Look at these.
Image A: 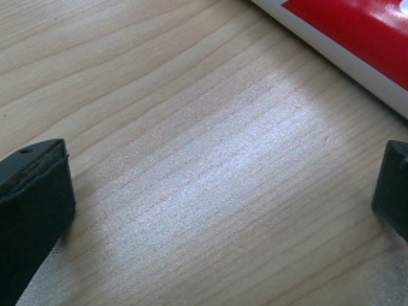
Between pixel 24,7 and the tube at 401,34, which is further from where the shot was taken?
Pixel 24,7 is the more distant one.
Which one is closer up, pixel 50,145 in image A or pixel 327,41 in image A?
Pixel 50,145 in image A, I think.
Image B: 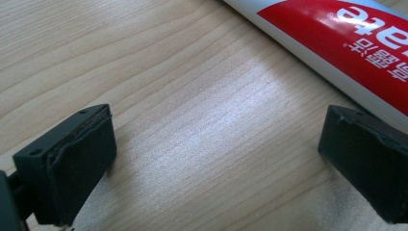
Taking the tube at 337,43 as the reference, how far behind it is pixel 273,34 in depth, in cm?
Pixel 273,34 sits 2.2 cm further back.
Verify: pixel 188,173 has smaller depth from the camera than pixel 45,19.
Yep
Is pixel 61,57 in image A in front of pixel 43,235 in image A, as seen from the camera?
Nope
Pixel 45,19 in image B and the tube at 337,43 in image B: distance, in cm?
Best guess: 16.0 cm.
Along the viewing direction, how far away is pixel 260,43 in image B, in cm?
I'd estimate 12.2 cm.
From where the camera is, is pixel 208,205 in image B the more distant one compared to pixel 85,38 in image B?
Nope
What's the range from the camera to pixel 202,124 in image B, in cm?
10.1 cm from the camera.
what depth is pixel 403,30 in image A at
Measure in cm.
Roughly 9.1 cm from the viewpoint.
